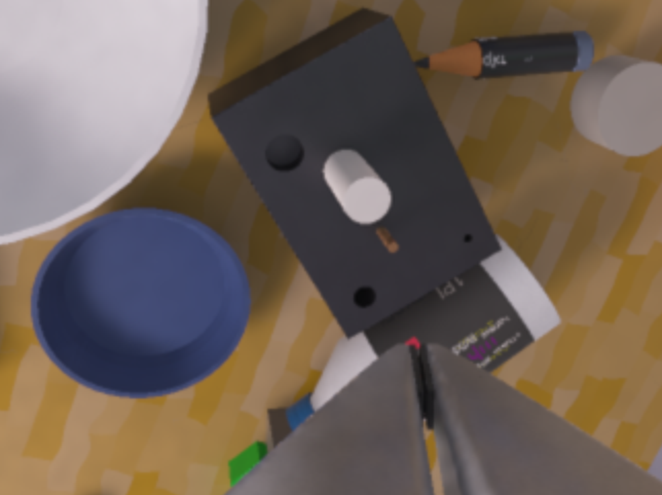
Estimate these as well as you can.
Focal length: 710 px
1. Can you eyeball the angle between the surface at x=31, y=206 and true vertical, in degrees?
23
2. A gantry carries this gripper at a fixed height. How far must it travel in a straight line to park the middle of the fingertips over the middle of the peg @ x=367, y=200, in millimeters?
17
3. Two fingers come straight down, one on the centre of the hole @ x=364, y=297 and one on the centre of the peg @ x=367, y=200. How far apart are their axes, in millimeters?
58
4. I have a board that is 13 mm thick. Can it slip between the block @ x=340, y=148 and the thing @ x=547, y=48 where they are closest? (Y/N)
N.
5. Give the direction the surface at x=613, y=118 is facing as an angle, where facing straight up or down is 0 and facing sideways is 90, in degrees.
0
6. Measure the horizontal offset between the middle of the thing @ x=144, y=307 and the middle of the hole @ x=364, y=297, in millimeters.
93
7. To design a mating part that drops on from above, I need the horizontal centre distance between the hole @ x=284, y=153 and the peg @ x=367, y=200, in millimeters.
25
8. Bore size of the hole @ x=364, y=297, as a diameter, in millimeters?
10
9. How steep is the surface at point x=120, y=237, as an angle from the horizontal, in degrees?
0
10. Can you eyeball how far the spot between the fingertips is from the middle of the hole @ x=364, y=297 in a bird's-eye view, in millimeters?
66
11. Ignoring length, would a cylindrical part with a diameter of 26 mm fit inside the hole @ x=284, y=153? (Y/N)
N.
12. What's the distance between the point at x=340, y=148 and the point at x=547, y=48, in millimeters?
112
